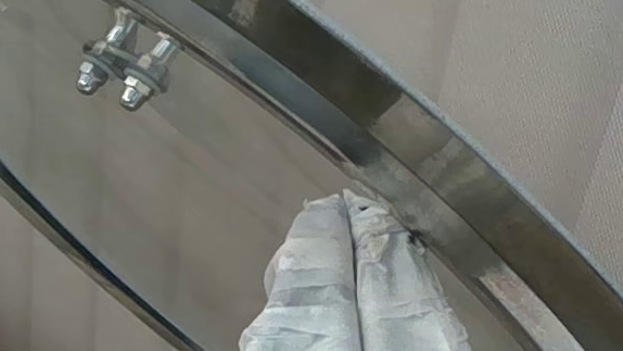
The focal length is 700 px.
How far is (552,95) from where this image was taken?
11.86 inches

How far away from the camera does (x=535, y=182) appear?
1.000 feet

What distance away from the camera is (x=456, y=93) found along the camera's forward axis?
324 mm

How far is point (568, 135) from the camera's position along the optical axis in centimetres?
29.8

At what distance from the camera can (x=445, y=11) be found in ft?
1.064

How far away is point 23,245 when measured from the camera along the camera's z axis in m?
0.504

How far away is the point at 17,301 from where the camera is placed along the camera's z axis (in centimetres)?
51.9
